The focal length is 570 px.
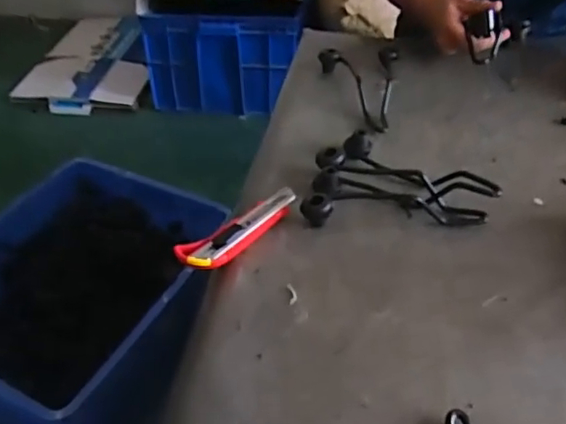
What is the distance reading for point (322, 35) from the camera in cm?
95.4

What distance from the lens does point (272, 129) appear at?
2.535ft

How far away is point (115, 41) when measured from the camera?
240.5 cm

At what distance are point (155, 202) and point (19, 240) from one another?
1.032 feet

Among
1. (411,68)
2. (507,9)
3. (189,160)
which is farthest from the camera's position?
(189,160)

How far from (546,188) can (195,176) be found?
956 mm

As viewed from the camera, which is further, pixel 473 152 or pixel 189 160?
pixel 189 160

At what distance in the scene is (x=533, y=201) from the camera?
66.9 cm

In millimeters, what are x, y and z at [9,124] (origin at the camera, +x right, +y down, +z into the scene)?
(-1101, -353, 2265)

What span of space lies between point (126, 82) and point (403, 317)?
1855mm

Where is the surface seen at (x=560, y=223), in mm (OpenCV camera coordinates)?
(302, 13, 639)

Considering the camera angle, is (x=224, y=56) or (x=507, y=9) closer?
(x=507, y=9)

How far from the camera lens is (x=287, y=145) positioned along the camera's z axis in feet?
2.411

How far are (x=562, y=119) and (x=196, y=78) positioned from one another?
1509 millimetres

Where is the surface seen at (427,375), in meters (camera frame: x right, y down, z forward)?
(0.123, 0.140, 0.495)

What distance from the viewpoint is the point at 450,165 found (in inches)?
27.81

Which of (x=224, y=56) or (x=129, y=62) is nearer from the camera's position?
(x=224, y=56)

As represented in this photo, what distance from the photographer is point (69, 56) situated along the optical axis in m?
2.336

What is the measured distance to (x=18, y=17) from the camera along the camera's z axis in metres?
2.569

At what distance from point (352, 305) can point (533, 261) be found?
199 millimetres

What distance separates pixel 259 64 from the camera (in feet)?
6.523

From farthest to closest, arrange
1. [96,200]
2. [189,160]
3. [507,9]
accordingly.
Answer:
[189,160] > [96,200] > [507,9]

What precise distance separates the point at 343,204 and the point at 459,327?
0.629 ft
